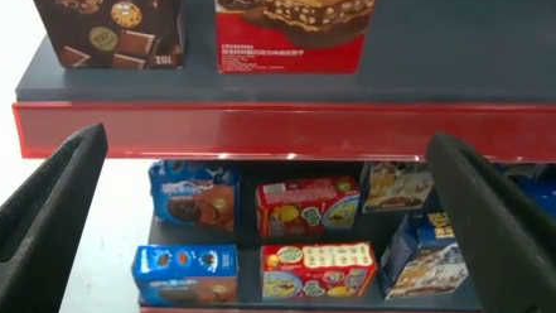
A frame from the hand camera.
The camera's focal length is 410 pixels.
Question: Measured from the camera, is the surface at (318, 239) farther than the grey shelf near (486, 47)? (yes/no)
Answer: yes

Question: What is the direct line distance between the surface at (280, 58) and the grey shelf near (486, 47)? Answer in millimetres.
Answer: 164 millimetres

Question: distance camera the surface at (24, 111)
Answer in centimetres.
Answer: 26.2 centimetres

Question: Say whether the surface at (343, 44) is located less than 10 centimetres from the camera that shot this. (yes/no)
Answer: no

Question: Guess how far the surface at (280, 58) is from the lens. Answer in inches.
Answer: 10.7 inches

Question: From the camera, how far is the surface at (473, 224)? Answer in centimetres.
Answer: 10.7 centimetres

